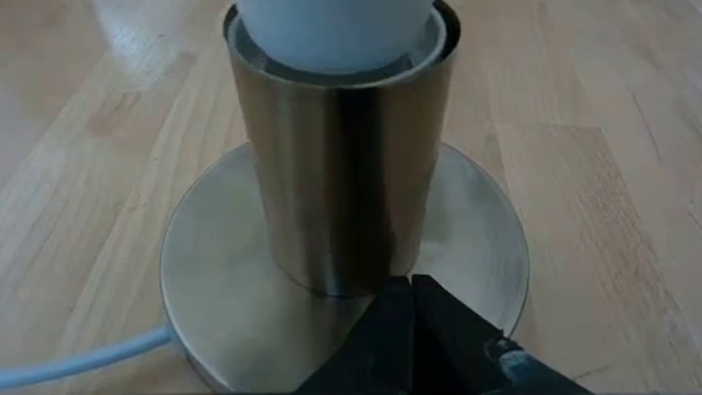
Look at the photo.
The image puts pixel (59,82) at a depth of 0.210 metres.
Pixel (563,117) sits 0.193 metres from the camera.
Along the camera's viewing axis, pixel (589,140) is 0.184 metres out.
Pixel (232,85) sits 0.208 metres from the camera.
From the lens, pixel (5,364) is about 0.124 metres away.
